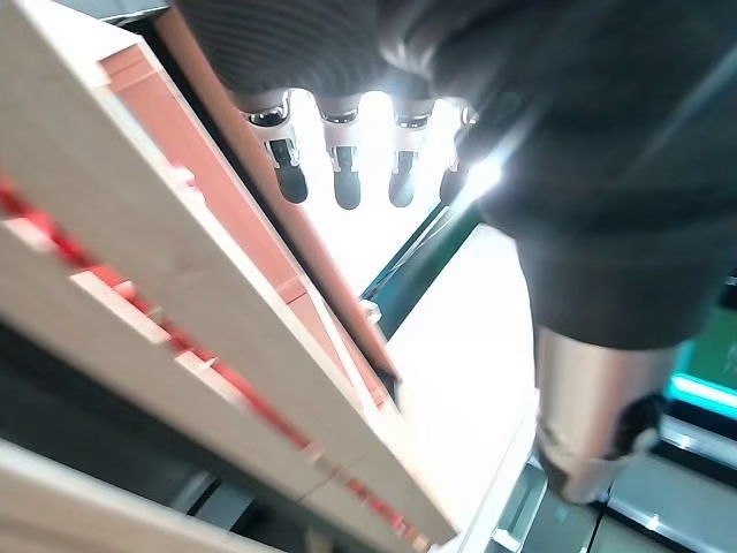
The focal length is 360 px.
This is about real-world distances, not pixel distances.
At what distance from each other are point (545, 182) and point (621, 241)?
1.3cm

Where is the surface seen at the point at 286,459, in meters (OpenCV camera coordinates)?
(-0.036, 0.064, 0.143)

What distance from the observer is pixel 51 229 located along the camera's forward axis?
0.052 m

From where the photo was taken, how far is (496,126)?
46 millimetres

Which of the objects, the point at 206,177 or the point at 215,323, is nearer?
the point at 215,323

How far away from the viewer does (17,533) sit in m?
0.111

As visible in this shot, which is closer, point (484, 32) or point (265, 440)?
point (484, 32)

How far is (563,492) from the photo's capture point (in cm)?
9.1

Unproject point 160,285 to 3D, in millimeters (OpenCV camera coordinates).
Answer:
(-35, -2, 59)

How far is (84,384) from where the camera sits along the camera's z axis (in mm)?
99

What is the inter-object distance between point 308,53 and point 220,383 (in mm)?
90

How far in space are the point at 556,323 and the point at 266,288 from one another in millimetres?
51

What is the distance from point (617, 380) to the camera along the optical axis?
64mm

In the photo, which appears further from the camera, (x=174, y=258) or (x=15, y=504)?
(x=15, y=504)

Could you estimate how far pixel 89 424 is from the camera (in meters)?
0.109

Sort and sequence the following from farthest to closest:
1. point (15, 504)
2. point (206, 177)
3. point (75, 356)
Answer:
point (206, 177) → point (15, 504) → point (75, 356)

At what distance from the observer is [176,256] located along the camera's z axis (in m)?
0.057

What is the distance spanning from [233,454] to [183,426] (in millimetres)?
26

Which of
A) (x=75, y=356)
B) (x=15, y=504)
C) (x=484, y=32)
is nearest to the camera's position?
(x=484, y=32)

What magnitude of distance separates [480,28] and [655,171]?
2.6 cm

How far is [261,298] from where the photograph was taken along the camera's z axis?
6.6 cm

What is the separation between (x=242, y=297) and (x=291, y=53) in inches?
1.69

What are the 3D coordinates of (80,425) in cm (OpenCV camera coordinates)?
(-8.9, 3.8, 10.8)
